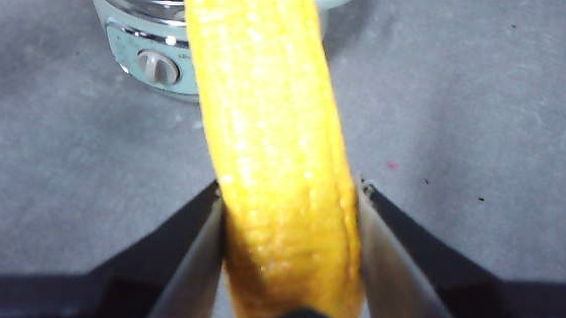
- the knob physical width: 3.9 cm
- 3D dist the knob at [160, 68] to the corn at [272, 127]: 32.5 cm
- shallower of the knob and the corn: The corn
